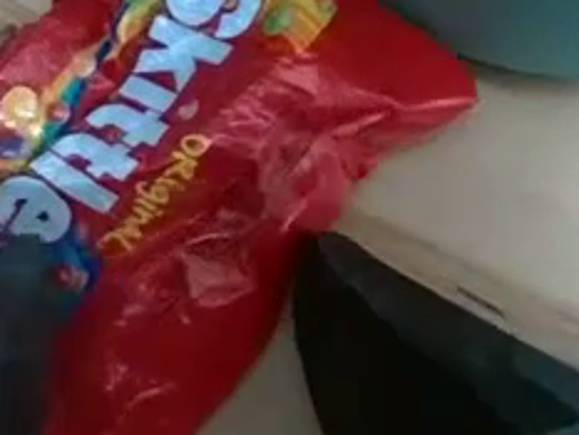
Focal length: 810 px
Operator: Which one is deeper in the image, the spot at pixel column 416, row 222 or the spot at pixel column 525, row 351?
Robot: The spot at pixel column 416, row 222.
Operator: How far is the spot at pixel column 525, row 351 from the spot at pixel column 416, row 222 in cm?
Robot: 3.9 centimetres.
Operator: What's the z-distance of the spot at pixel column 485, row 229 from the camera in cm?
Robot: 11.9 centimetres.
